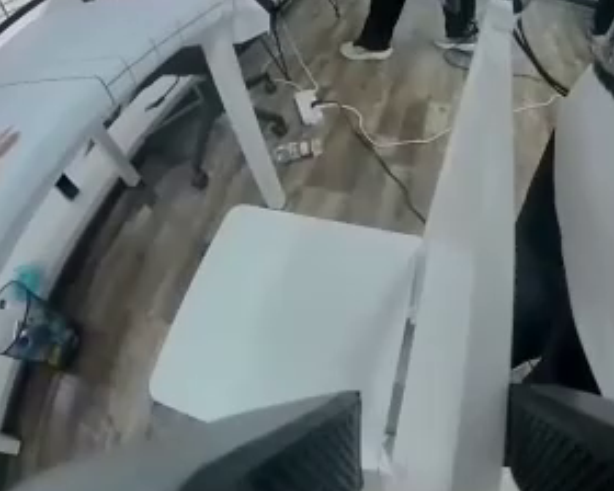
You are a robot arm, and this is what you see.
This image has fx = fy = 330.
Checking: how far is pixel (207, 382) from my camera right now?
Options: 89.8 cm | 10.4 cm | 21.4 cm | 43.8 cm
43.8 cm

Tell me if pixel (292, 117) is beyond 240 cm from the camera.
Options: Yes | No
No

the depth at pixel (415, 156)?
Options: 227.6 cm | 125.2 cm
125.2 cm

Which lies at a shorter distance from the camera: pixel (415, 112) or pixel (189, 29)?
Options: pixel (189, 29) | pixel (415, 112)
pixel (189, 29)

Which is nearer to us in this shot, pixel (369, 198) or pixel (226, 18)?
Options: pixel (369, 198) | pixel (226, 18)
pixel (226, 18)

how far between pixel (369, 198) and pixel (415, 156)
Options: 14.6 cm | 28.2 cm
28.2 cm

